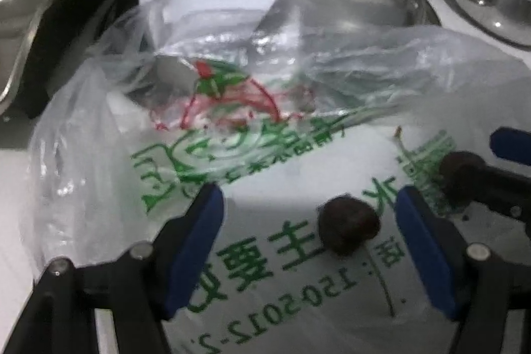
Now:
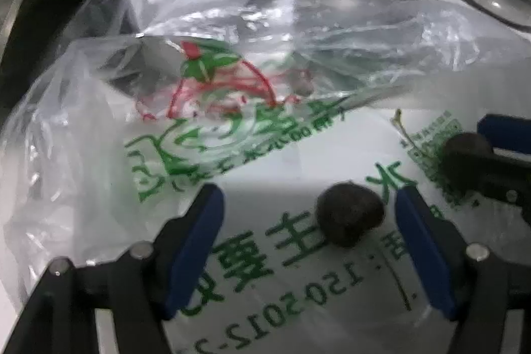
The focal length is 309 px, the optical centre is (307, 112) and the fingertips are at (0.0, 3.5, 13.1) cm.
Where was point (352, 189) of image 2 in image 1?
[349, 201]
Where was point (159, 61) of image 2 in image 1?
[172, 76]
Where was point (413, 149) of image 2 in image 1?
[409, 164]
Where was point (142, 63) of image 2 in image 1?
[156, 77]
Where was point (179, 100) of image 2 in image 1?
[191, 113]
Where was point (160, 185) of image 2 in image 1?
[171, 191]
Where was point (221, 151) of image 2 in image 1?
[229, 161]
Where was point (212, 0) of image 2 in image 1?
[224, 25]
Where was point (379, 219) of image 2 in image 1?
[374, 230]
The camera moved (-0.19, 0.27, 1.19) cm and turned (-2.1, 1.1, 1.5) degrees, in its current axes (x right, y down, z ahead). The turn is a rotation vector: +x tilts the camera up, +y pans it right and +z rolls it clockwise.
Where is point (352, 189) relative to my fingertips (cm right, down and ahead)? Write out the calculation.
In image 1: (349, 201)
Lens distortion: small
Without the rotation = (349, 201) rotated by (2.1, -1.1, -1.5) degrees = (345, 188)
Shift in x = 345 - 352 = -7 px, too small to triangulate
Depth by eye ≈ 12.0 cm
Right of the camera = (x - centre x) × depth / focal length = (352 - 307) × 12.0 / 309 = 1.7 cm
Down from the camera = (y - centre y) × depth / focal length = (189 - 112) × 12.0 / 309 = 3.0 cm
From the fingertips = (right, down, depth) - fingertips = (1.7, 3.0, 12.0) - (0.0, 3.5, 13.1) = (1.7, -0.5, -1.1) cm
Would the fingertips close on that exact spot? yes
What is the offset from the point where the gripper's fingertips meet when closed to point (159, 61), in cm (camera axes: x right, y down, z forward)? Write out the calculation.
In image 1: (172, 76)
Lens distortion: too large to triangulate
Depth by eye ≈ 11.8 cm
Right of the camera ≈ -6.2 cm
Down from the camera ≈ -2.1 cm
From the fingertips = (right, down, depth) - fingertips = (-6.2, -2.1, 11.8) - (0.0, 3.5, 13.1) = (-6.2, -5.6, -1.3) cm
Would the fingertips close on that exact spot? no
